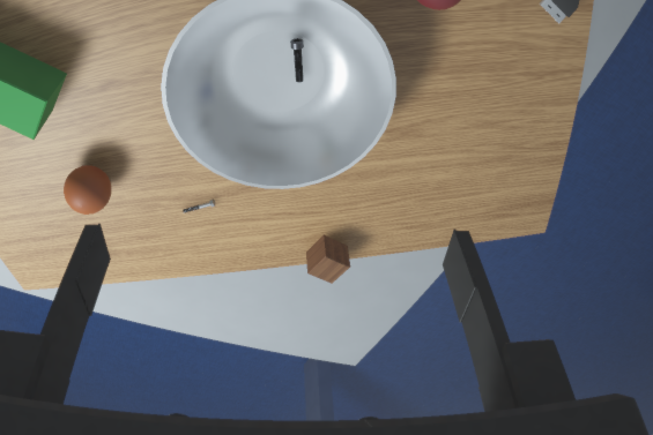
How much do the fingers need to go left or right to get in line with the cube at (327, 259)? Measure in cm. 4.6 centimetres right.
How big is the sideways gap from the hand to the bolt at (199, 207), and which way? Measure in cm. Just about 7.2 centimetres left.
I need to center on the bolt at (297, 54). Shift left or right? The bolt at (297, 54)? right.
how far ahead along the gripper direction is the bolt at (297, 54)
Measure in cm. About 22.4 centimetres.
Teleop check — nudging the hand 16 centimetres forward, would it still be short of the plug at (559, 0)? yes
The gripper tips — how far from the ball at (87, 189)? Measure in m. Approximately 0.287 metres.
